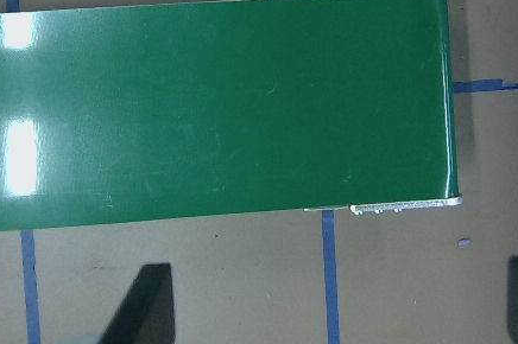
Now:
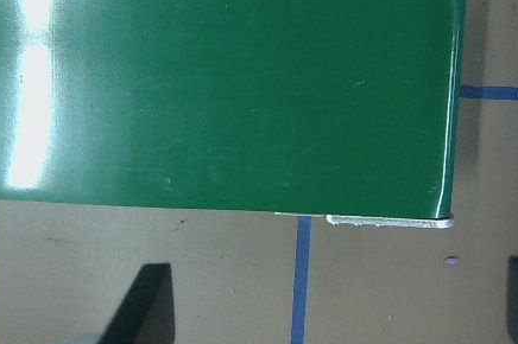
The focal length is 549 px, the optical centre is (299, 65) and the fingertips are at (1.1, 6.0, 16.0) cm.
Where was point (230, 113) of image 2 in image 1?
[248, 125]
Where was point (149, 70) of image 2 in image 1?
[163, 96]
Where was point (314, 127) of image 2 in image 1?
[326, 129]
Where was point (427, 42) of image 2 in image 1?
[418, 44]
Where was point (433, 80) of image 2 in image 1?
[427, 76]
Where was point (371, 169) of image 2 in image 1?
[384, 159]
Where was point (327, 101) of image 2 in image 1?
[335, 105]
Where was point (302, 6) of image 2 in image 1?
[306, 25]
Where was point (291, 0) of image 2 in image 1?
[297, 20]
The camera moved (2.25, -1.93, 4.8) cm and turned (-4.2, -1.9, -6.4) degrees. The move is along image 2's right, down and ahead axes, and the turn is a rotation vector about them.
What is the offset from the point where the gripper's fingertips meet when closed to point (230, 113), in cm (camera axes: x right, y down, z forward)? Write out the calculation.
Match in image 1: (248, 125)
Lens distortion: small
Corrected for the turn = (248, 125) rotated by (4.2, 1.9, 6.4) degrees = (262, 80)
Shift in y = 80 - 113 = -33 px
Pixels from centre = 80 - 65 = 15 px
Depth = (focal length * move down - pixels from centre * move ahead) / shift = (549 * (-1.93) - 15 * 4.8) / (-33) = (-1059.57 - 72) / (-33) = -1131.57 / (-33) = 34.3 cm
Right of the camera = (x - centre x) * depth / focal length = (230 - 299) * 34.3 / 549 = -4.3 cm
Down from the camera = (y - centre y) * depth / focal length = (113 - 65) * 34.3 / 549 = 3.0 cm
Offset = (right, down, depth) - fingertips = (-4.3, 3.0, 34.3) - (1.1, 6.0, 16.0) = (-5.4, -3.0, 18.3) cm
Would closing now pinch that exact spot? no
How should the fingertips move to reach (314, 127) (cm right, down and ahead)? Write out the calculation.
Match in image 1: (326, 129)
Lens distortion: small
Corrected for the turn = (326, 129) rotated by (4.2, 1.9, 6.4) degrees = (339, 92)
Shift in y = 92 - 127 = -35 px
Pixels from centre = 92 - 65 = 27 px
Depth = (focal length * move down - pixels from centre * move ahead) / shift = (549 * (-1.93) - 27 * 4.8) / (-35) = (-1059.57 - 129.6) / (-35) = -1189.17 / (-35) = 34.0 cm
Right of the camera = (x - centre x) * depth / focal length = (314 - 299) * 34.0 / 549 = 0.9 cm
Down from the camera = (y - centre y) * depth / focal length = (127 - 65) * 34.0 / 549 = 3.8 cm
Offset = (right, down, depth) - fingertips = (0.9, 3.8, 34.0) - (1.1, 6.0, 16.0) = (-0.2, -2.2, 18.0) cm
Would closing now pinch that exact spot? no
